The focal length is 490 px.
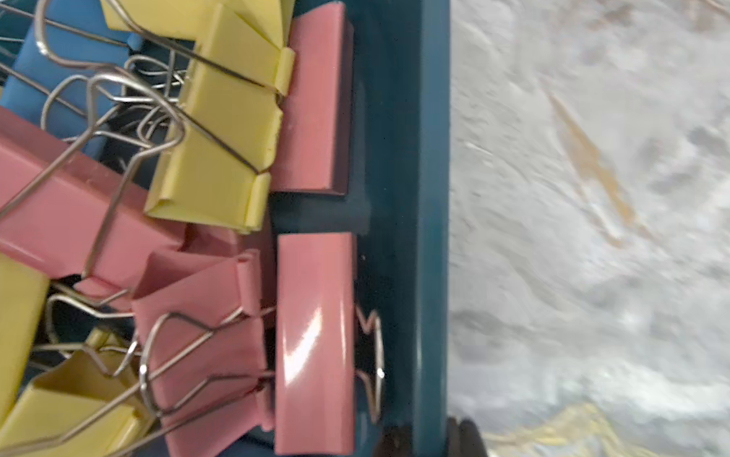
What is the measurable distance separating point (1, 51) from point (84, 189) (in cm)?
5.8

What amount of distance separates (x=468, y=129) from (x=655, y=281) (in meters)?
0.07

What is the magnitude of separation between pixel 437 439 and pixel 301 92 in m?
0.08

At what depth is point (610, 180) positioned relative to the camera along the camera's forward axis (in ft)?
0.48

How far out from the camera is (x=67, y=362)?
0.404ft

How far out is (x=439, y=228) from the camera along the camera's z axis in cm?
7.6

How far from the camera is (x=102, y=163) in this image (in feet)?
0.44

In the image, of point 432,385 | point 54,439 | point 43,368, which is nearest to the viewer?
point 432,385

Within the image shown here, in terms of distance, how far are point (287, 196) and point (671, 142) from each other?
0.400 feet

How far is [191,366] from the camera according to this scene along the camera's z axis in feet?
0.39

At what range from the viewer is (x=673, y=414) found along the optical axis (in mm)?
145

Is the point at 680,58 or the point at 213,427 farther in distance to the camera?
the point at 680,58

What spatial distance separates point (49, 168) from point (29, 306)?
0.03 m

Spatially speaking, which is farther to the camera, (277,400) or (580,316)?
(580,316)

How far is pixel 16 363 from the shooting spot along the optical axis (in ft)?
0.41

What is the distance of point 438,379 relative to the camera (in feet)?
0.26

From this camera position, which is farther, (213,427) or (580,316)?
(580,316)

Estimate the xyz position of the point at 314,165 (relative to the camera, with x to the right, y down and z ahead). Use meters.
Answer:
(-0.012, -0.015, 0.125)

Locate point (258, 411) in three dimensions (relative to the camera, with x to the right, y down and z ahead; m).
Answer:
(-0.023, 0.039, 0.123)

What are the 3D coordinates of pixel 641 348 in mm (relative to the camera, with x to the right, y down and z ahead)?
(86, 34, 145)

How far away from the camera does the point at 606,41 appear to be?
0.15 metres

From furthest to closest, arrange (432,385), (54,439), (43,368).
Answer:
(43,368) > (54,439) > (432,385)

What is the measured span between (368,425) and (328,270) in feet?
0.14
